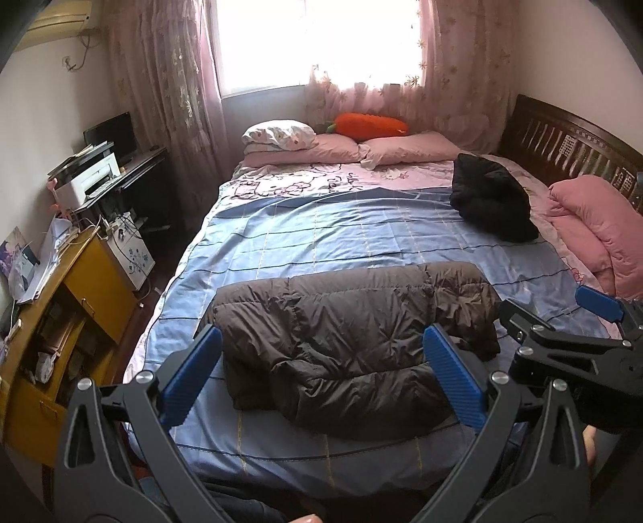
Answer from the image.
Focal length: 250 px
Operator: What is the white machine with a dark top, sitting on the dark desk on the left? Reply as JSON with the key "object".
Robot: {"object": "printer"}
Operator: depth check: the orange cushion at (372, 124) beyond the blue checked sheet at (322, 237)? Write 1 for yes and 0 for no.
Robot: 1
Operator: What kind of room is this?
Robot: A bedroom
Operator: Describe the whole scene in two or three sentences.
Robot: A large bed with a dark wooden headboard stands by a bright window with pink curtains, with pillows at the far end and folded dark and pink padded items on top. On the left are a yellowish-brown wooden cabinet and a dark desk holding a monitor and other equipment. Black gripper arms with blue pads reach in from the bottom and right of the view.
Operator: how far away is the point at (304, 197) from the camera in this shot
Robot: 102.0 cm
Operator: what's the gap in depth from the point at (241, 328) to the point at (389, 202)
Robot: 55.4 cm
